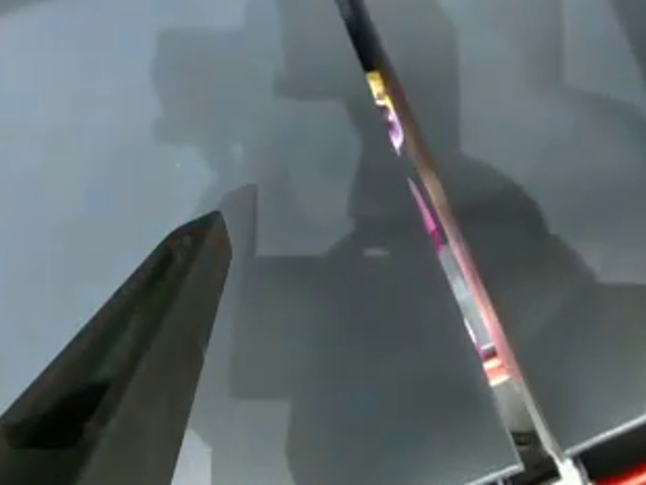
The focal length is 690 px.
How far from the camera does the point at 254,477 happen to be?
15.2cm

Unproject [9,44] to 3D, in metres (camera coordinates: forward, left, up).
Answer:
(0.178, 0.071, 0.046)

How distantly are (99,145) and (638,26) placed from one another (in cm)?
13.0

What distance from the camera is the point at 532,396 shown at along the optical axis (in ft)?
0.475

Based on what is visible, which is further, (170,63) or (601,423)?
(170,63)

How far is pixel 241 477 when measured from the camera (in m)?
0.152

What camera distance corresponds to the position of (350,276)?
0.515ft

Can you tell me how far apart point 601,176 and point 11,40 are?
0.465ft

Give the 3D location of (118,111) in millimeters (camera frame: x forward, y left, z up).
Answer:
(172, 46, 30)

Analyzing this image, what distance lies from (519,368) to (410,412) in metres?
0.026

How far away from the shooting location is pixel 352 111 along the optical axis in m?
0.163

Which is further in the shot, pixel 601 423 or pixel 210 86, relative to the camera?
pixel 210 86

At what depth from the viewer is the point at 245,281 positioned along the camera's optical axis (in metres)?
0.160

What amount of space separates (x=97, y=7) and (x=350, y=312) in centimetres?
9.5

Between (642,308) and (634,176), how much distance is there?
0.031 m

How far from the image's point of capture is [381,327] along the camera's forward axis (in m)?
0.154

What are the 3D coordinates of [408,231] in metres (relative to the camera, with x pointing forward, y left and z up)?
(0.157, -0.020, 0.002)

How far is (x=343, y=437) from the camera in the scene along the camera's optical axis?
15.0 centimetres

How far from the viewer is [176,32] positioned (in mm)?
173

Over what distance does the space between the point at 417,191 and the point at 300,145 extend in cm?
2.9
